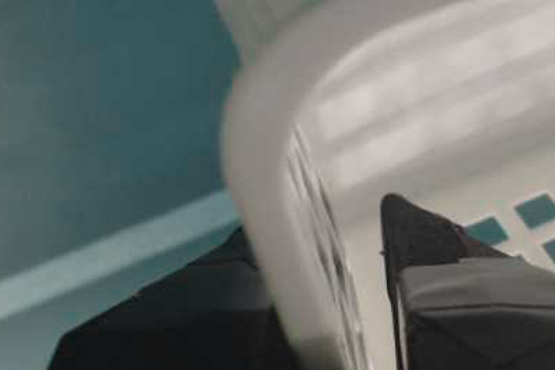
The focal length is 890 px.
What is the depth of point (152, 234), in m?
0.291
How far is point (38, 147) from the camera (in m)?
0.270
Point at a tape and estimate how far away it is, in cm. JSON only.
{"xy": [83, 264], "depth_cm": 28.8}
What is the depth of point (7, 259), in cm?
28.0
